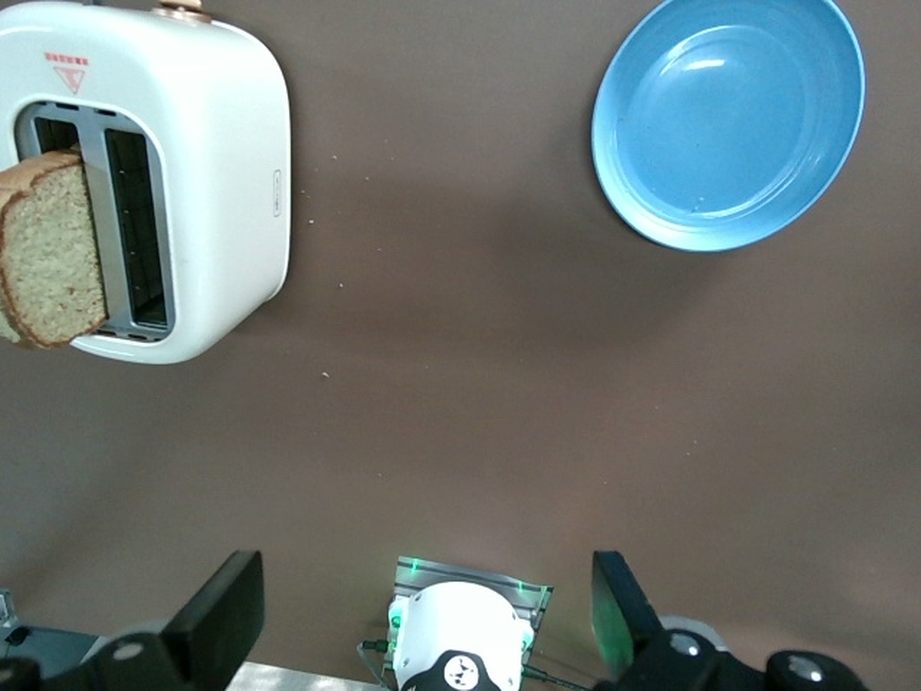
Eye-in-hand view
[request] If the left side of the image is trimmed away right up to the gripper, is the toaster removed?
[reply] yes
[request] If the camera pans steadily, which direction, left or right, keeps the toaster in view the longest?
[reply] left
